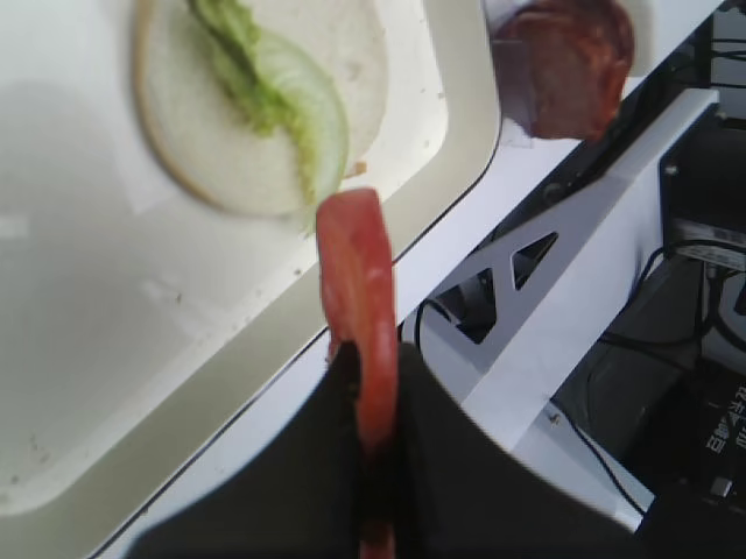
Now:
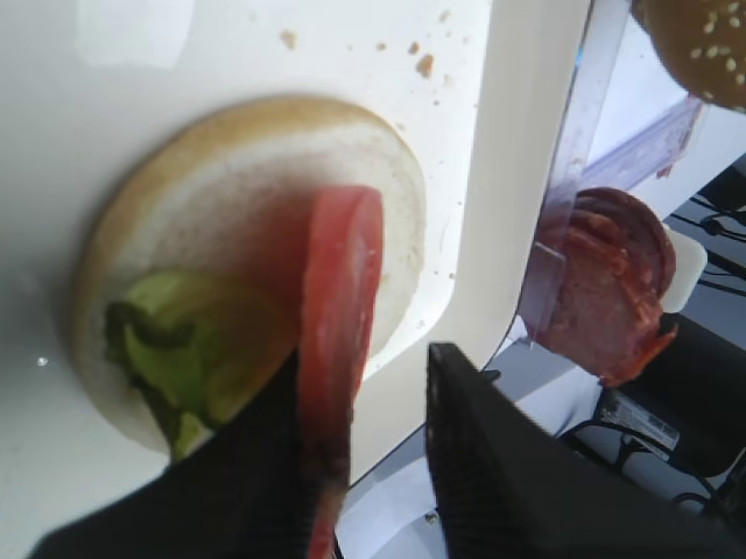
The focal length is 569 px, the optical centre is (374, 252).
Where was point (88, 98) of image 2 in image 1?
out of view
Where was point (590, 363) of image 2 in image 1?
[575, 129]
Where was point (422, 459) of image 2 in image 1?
[515, 340]
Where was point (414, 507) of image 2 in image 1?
[529, 400]
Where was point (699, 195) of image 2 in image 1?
out of view
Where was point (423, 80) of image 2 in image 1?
out of view
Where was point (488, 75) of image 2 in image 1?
out of view
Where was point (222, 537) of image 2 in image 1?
on the gripper
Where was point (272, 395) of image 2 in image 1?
on the gripper
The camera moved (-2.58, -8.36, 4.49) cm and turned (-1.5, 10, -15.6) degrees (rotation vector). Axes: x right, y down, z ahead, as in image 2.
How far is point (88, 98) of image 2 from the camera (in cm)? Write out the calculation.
In image 1: out of view, so can't triangulate
Depth by eye ≈ 9.5 cm
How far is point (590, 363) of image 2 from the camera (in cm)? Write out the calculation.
In image 1: (575, 129)
Lens distortion: small
Without the rotation = (575, 129) rotated by (1.5, -10, 15.6) degrees = (497, 163)
Disparity in y = 163 − 363 = -200 px
Pixels from centre = 163 − 252 = -89 px
Depth = (focal length × move down − pixels from centre × move ahead) ÷ disparity = (569 × (-8.36) − (-89) × 4.49) ÷ (-200) = (-4756.84 − (-399.61)) ÷ (-200) = -4357.23 ÷ (-200) = 21.8 cm
